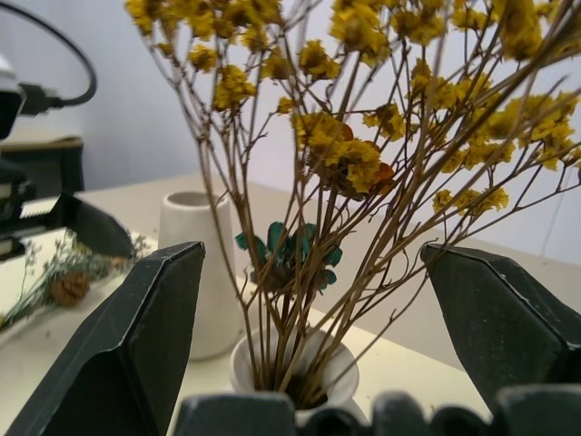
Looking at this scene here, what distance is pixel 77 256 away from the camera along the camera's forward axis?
41.9 centimetres

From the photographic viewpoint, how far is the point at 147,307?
64 mm

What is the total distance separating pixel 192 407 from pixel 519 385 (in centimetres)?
5.9

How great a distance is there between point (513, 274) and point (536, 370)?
18mm

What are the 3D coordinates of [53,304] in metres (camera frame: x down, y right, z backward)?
(0.090, -0.242, -0.370)

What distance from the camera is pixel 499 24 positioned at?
0.347 ft

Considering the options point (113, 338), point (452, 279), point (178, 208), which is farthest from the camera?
point (178, 208)

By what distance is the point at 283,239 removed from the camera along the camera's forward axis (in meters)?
0.151

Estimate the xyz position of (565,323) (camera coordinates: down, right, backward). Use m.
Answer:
(0.018, 0.047, -0.061)

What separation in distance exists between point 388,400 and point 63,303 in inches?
15.93

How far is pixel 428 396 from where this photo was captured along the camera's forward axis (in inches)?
11.61

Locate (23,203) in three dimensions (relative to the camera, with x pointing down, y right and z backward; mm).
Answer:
(-9, -170, -231)

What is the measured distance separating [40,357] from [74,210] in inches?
6.35

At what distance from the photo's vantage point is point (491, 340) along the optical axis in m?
0.074

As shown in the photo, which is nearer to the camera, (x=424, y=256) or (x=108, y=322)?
(x=108, y=322)

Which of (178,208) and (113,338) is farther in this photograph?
(178,208)

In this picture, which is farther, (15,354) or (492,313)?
(15,354)

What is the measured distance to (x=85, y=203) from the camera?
231mm

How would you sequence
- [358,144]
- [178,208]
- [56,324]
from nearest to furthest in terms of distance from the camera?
1. [358,144]
2. [178,208]
3. [56,324]

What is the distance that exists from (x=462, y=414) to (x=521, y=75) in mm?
93

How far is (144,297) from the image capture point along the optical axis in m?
0.066

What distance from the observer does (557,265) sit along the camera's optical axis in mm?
601

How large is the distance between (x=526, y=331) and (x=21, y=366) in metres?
0.365
